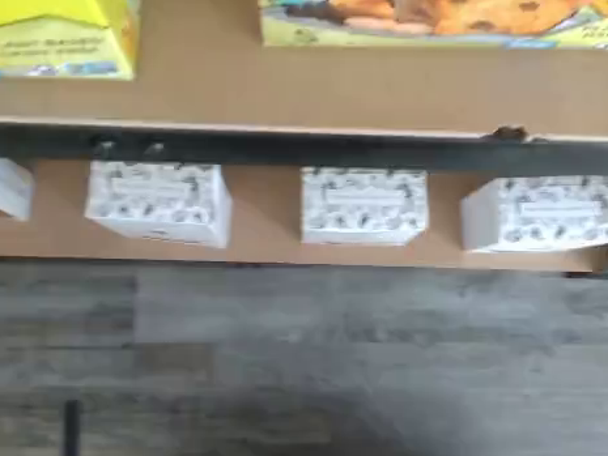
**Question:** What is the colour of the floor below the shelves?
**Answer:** The floor is grey.

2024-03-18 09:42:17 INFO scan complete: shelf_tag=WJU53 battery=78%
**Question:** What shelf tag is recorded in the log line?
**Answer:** The shelf tag is WJU53.

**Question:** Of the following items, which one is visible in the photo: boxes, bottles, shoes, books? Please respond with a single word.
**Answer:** Boxes

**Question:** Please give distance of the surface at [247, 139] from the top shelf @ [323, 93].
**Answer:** about 1.5 inches

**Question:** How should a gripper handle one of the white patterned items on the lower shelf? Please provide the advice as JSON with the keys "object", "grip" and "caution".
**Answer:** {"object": "white patterned box", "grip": "hold it gently by two opposite sides", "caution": "avoid crushing the box or striking the shelf edge above it"}

